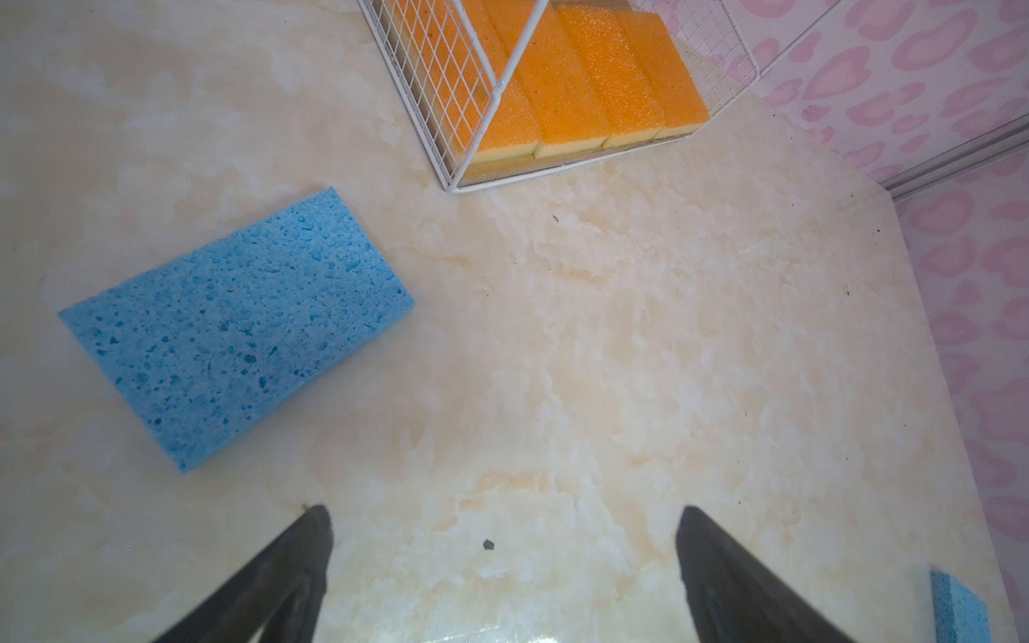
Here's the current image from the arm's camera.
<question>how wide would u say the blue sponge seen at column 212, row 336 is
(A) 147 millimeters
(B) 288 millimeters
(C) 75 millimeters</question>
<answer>(C) 75 millimeters</answer>
